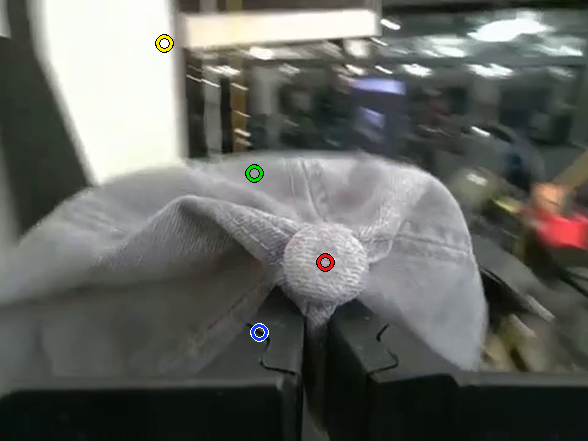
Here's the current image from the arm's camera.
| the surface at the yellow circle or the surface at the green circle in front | surface at the green circle |
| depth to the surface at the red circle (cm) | 9 |
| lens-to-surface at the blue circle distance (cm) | 7 |
